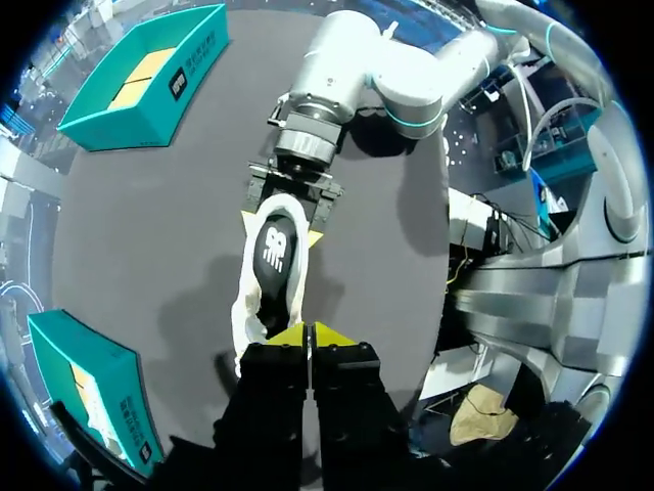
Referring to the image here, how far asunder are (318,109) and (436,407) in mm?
1938

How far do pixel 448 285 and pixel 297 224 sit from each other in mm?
711

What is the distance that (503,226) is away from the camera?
74.0cm

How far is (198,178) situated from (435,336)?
0.56 m

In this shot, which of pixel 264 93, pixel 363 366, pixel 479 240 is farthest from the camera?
pixel 479 240

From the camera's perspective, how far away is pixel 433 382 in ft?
2.04

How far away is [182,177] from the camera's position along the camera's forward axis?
0.32 m

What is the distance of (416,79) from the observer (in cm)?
19.9

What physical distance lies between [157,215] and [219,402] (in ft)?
1.19

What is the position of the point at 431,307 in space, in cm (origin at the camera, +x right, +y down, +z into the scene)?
(23.3, 13.0, 39.3)

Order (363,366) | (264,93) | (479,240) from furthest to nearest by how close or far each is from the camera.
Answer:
(479,240) → (264,93) → (363,366)

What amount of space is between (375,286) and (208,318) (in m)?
0.29

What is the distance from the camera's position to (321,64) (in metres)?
0.21

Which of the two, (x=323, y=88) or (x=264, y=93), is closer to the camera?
(x=323, y=88)

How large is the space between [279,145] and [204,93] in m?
0.33

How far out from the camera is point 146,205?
299 millimetres

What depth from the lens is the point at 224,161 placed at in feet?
1.10

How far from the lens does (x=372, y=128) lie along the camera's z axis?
40.0 centimetres

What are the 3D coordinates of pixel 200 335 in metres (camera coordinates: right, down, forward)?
(-0.201, 0.153, 0.304)

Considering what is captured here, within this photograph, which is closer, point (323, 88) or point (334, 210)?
point (323, 88)

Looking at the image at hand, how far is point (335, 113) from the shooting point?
0.793ft

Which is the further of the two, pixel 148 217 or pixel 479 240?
pixel 479 240

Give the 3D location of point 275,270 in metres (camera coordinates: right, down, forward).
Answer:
(-0.062, 0.036, 0.299)
